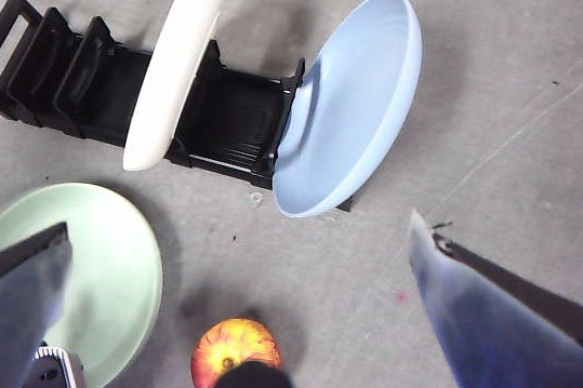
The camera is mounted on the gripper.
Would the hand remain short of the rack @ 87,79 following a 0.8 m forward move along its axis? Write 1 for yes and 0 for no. 0
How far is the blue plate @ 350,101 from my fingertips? approx. 0.317 m
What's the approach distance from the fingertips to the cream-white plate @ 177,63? approx. 0.222 m
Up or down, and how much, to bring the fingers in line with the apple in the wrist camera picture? 0.209 m down
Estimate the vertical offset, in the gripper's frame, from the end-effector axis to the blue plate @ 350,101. 0.049 m down
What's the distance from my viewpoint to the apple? approx. 0.371 m
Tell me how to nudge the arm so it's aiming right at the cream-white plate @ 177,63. 0.047 m to the left, then 0.001 m up
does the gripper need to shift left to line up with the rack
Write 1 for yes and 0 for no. 1
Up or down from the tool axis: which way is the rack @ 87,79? down
